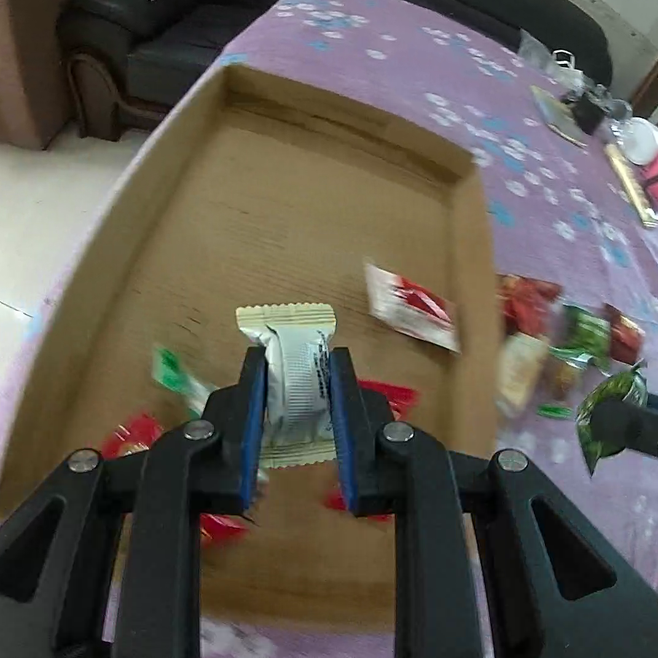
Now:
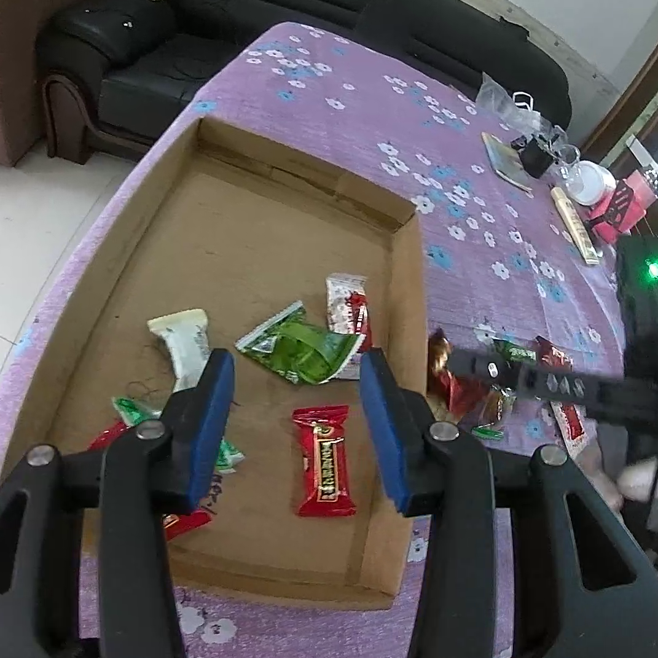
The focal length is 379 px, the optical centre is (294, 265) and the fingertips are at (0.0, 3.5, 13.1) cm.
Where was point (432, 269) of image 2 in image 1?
[495, 227]
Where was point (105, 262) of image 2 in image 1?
[119, 229]
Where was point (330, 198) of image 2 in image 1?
[378, 148]
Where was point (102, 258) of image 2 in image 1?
[115, 226]
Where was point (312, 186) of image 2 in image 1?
[357, 136]
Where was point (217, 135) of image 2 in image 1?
[248, 83]
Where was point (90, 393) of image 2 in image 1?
[107, 382]
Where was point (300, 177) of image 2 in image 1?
[343, 126]
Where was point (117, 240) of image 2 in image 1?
[132, 204]
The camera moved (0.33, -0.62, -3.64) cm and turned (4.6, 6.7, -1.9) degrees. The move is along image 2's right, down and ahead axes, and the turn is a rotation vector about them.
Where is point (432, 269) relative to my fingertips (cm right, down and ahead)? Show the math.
Match in image 1: (495, 227)
Lens distortion: too large to triangulate
Depth by eye ≈ 33.5 cm
Right of the camera ≈ 12.8 cm
Down from the camera ≈ 0.4 cm
From the fingertips = (right, down, depth) - fingertips = (12.8, 0.4, 33.5) - (0.0, 3.5, 13.1) = (12.8, -3.1, 20.4) cm
Between the fingers? no
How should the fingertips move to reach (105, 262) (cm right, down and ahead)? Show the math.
Match in image 1: (119, 229)
Lens distortion: too large to triangulate
Depth by eye ≈ 20.0 cm
Right of the camera ≈ -10.9 cm
Down from the camera ≈ -0.2 cm
From the fingertips = (right, down, depth) - fingertips = (-10.9, -0.2, 20.0) - (0.0, 3.5, 13.1) = (-10.9, -3.7, 6.9) cm
Between the fingers? no
